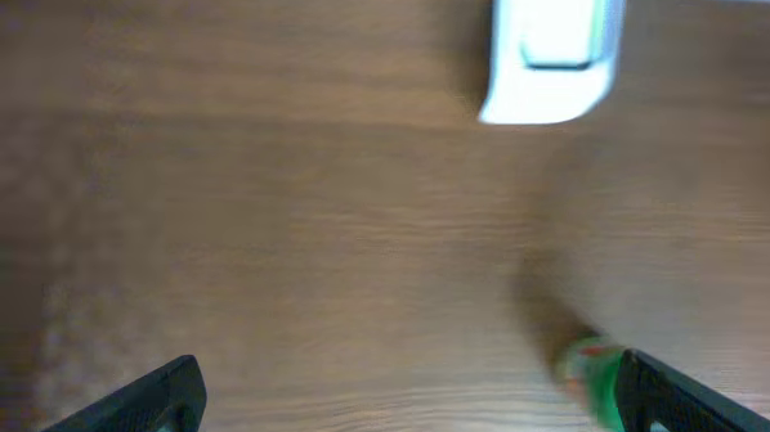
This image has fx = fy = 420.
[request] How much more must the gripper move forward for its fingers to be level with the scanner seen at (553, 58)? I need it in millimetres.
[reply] 276 millimetres
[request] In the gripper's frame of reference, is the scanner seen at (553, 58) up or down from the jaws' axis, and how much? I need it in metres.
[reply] 0.049 metres up
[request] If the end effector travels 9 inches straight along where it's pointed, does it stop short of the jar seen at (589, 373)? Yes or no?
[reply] no
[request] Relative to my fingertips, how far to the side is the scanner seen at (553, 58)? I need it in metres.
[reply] 0.108 metres right
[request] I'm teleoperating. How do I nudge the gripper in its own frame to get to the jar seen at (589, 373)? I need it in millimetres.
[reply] 140 millimetres right, then 177 millimetres down, then 175 millimetres forward
